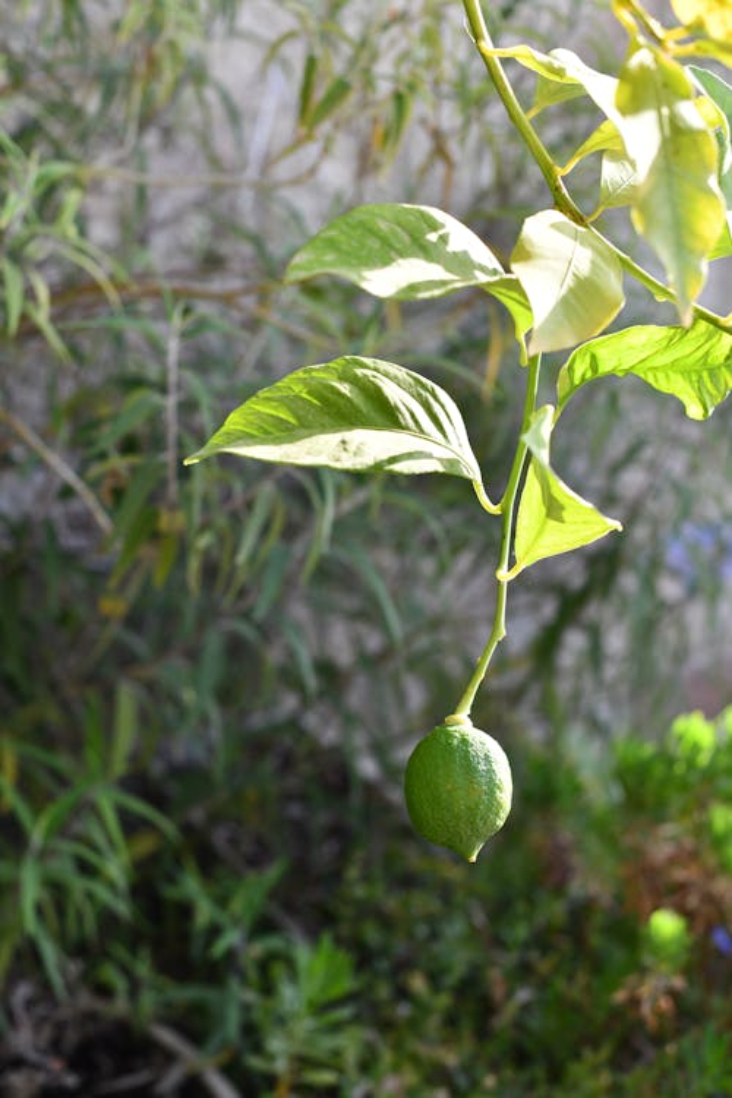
Input: Depth reading at the spot at pixel [441, 764]?
A: 40.0 cm
B: 106.5 cm
C: 65.2 cm
D: 173.9 cm
Output: C: 65.2 cm
Input: Tell me how far into the scene the spot at pixel [639, 120] sits, measured from the camera.
A: 139.1 cm
B: 54.4 cm
C: 87.0 cm
Output: B: 54.4 cm
Input: Compare the depth of the fruit stem located at [505, 542] and the twig located at [173, 406]; which is closer to the camera?
A: the fruit stem
B: the twig
Output: A: the fruit stem
Input: Based on this photo, what's the distance between the twig located at [173, 406] and the unripe lemon fruit located at [458, 786]?
A: 95.8 cm
B: 47.6 cm
Output: A: 95.8 cm
Input: Checking: how far is the unripe lemon fruit located at [458, 786] from my camera right now?
A: 138.7 cm
B: 14.2 cm
C: 30.4 cm
D: 65.0 cm
Output: D: 65.0 cm
